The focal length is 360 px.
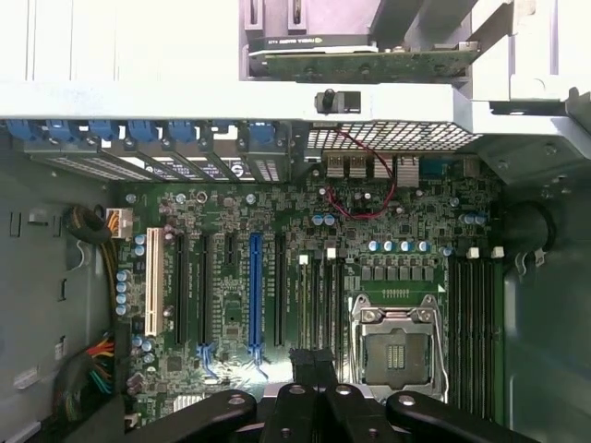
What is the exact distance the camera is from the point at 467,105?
0.17m

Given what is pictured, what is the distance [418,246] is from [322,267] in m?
0.08

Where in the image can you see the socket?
(397, 345)

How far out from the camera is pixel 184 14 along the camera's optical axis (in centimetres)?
32.6

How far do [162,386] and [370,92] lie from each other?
0.909 feet

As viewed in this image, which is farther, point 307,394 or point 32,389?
point 32,389

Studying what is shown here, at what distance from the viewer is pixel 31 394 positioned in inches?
8.45

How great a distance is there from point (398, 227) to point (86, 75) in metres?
0.31

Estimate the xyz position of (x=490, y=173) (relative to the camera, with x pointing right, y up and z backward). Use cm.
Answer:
(16.7, 4.5, -30.8)

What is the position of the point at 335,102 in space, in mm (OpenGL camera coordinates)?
(18, 53, -156)

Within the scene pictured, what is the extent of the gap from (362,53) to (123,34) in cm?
22.3

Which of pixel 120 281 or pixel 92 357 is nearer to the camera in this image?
pixel 92 357

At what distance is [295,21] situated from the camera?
0.30 meters

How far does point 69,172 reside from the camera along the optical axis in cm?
24.8

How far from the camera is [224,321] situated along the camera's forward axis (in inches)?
11.88

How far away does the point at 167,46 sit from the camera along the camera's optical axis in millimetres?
324

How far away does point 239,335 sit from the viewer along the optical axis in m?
0.30

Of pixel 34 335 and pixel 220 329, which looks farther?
pixel 220 329
